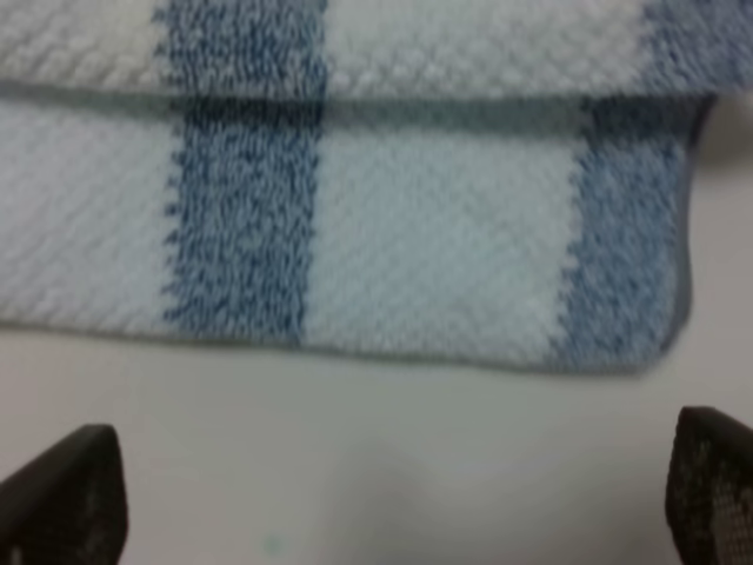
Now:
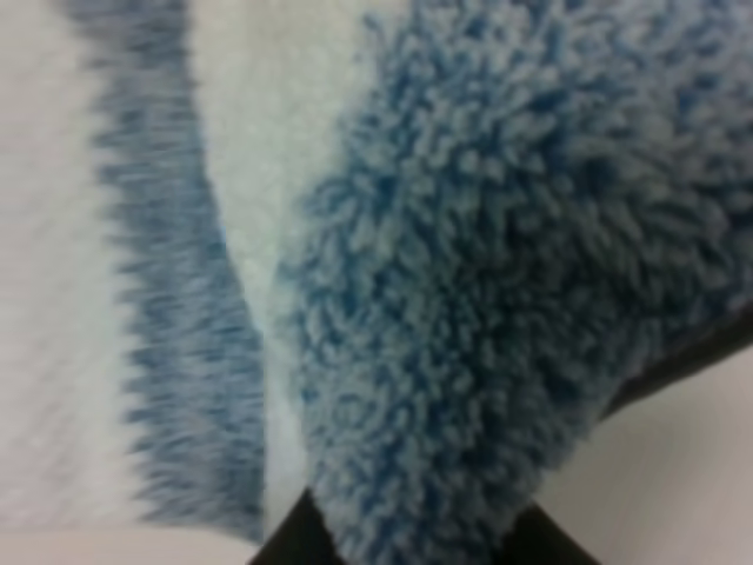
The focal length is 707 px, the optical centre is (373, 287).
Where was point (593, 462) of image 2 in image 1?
out of view
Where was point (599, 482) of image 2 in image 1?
out of view
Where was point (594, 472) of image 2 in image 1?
out of view
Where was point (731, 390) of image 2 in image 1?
out of view
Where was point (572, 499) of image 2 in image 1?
out of view
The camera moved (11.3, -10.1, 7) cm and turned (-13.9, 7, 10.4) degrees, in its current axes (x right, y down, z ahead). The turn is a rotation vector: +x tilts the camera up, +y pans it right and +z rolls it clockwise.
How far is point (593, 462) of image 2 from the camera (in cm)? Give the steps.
Same point in image 1: out of view, so can't triangulate
Depth by eye ≈ 29.1 cm
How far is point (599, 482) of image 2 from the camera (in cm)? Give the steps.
Same point in image 1: out of view, so can't triangulate
Depth by eye ≈ 29.5 cm
